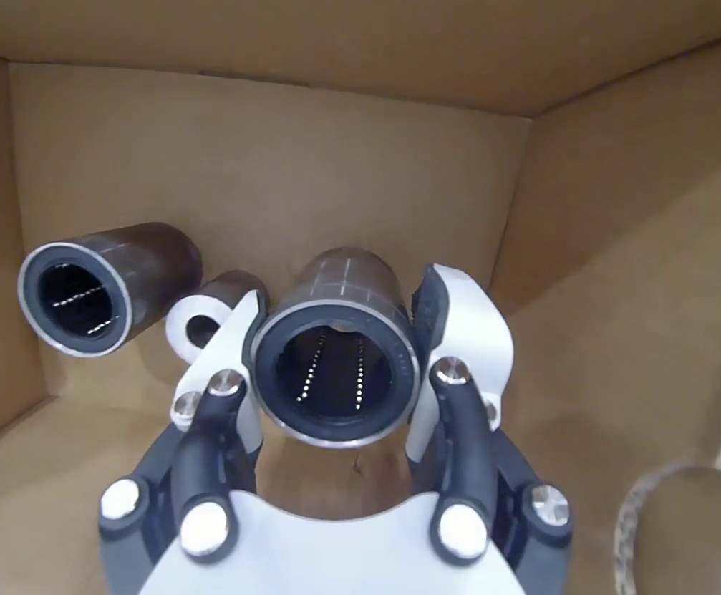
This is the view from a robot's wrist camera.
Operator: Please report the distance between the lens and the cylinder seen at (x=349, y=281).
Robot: approx. 10.6 centimeters
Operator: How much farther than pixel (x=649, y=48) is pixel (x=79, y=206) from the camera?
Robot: approx. 10.6 centimeters
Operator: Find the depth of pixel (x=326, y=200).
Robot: approx. 18.5 centimeters
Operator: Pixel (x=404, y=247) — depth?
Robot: approx. 19.2 centimeters
